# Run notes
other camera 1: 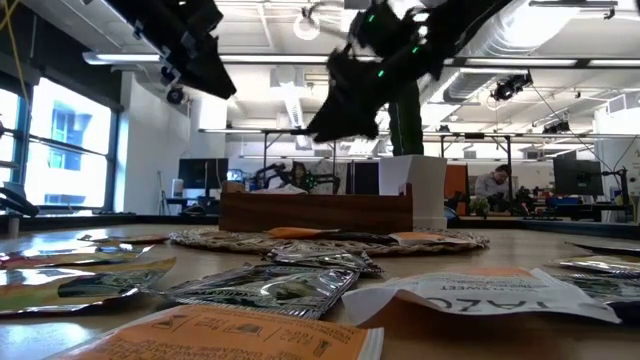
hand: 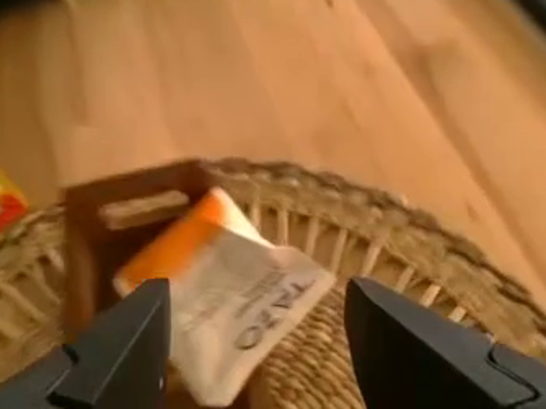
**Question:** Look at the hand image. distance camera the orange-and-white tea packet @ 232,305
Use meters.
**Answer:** 0.206 m

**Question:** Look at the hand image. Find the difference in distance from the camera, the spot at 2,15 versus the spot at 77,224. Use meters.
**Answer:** 0.190 m

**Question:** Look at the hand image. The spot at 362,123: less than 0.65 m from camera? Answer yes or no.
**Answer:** yes

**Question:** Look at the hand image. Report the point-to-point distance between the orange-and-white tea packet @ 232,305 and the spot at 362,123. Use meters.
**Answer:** 0.173 m

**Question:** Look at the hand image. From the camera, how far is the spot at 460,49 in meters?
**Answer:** 0.367 m

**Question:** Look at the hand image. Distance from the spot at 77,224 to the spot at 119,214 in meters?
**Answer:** 0.020 m

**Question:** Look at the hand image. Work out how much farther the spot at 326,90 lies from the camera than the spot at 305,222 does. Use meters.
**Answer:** 0.057 m

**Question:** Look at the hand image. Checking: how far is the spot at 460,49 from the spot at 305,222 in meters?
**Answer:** 0.170 m

